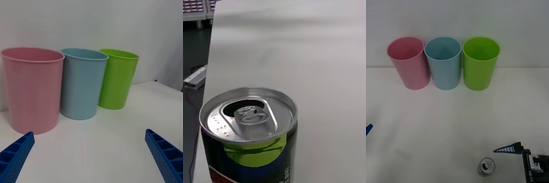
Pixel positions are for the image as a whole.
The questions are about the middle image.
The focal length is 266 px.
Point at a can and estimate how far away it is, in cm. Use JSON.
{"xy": [247, 173], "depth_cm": 13.1}
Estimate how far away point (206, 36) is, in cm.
300.5
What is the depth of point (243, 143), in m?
0.121
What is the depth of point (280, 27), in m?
0.596
